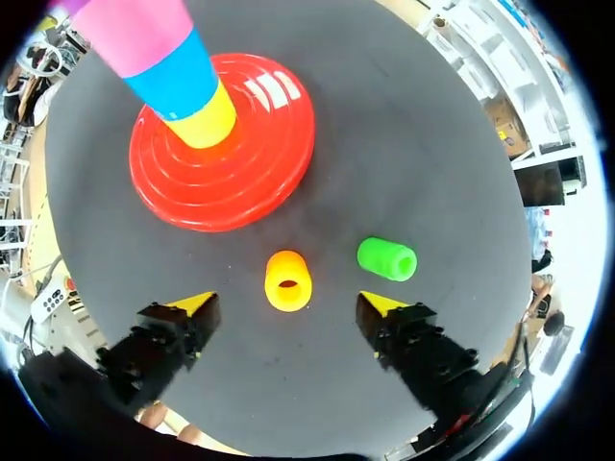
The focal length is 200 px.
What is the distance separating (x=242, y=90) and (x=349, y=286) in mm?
190

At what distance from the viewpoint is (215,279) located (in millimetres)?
161

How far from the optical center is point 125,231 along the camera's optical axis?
0.153 m

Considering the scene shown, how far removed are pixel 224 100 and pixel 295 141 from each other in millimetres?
60

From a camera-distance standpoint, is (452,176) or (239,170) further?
(452,176)

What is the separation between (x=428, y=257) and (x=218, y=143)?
218 mm

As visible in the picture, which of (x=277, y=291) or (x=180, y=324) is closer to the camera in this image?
(x=180, y=324)

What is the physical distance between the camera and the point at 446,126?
0.174 m

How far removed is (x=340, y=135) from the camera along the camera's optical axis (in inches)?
6.54

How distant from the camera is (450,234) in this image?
176mm

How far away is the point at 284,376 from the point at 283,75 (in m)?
0.286

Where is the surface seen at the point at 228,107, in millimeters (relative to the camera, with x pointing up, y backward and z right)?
(81, -117, -46)

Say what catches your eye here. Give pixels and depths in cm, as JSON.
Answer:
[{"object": "green cylinder", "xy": [388, 258], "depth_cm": 12.2}, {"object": "orange cylinder", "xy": [287, 281], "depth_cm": 12.0}]

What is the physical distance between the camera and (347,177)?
0.167 meters

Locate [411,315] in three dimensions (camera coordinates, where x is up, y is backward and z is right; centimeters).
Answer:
(-3.8, -6.8, 4.8)

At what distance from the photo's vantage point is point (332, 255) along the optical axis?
0.167m

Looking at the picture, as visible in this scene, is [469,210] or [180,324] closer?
[180,324]

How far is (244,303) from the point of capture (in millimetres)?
163
